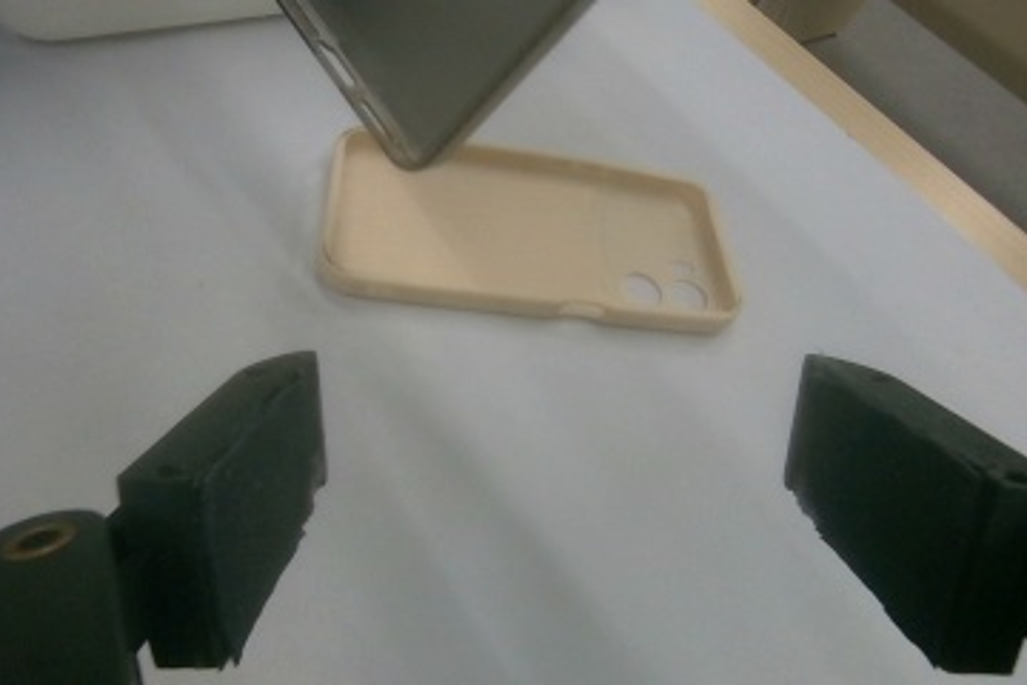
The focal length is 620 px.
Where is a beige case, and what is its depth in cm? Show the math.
Pixel: (509, 232)
Edges: (326, 210), (725, 258)
Apparent size = √((725 − 326)² + (258 − 210)²) = 402 px
Real size ≈ 16.8 cm
Depth = focal length × real size ÷ apparent size = 620 × 16.8 ÷ 402 = 25.9 cm
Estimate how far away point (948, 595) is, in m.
0.07
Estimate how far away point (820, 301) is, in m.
0.28
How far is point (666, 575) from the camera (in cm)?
19.6
